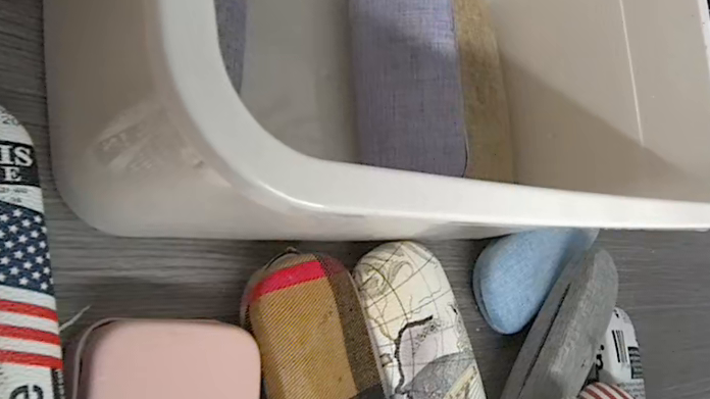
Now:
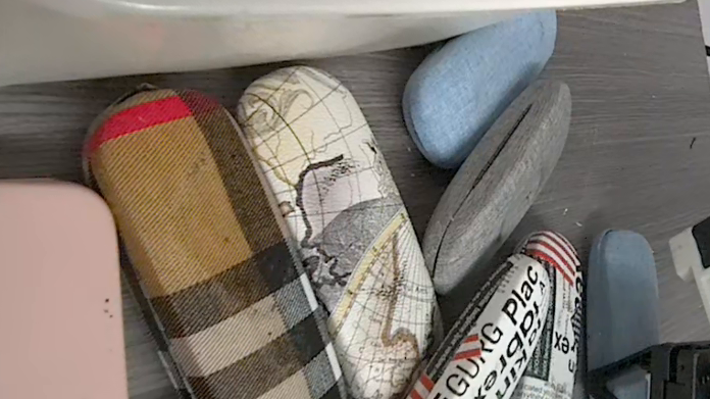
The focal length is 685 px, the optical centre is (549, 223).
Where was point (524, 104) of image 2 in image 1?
[574, 274]
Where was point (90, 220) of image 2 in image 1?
[245, 357]
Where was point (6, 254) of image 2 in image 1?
[187, 380]
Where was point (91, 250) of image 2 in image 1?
[242, 381]
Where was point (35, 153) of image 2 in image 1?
[203, 298]
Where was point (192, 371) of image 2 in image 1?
out of view
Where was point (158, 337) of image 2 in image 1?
out of view
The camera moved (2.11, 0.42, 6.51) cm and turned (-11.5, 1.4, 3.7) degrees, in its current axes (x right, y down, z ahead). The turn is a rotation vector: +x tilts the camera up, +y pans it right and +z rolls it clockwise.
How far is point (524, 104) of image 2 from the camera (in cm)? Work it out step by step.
Same point in image 1: (574, 274)
Lens distortion: small, but non-square pixels can throw off triangulation
Depth by eye ≈ 42.1 cm
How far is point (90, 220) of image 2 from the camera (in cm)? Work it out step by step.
Same point in image 1: (245, 357)
Lens distortion: small, but non-square pixels can throw off triangulation
Depth by eye ≈ 23.8 cm
